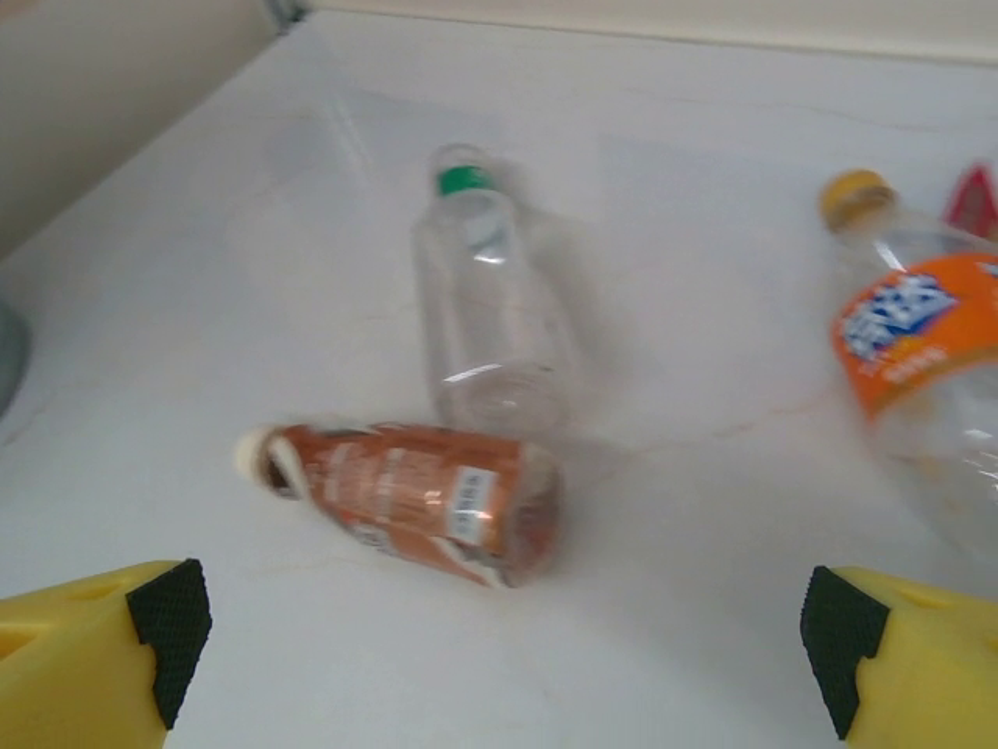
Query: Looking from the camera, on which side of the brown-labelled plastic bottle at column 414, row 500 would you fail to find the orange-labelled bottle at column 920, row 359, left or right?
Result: left
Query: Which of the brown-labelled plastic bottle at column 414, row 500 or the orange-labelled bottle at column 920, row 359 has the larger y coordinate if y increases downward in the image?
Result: the brown-labelled plastic bottle
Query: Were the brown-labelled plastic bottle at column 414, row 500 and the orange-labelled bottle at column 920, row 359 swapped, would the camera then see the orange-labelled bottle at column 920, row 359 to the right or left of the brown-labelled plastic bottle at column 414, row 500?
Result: left
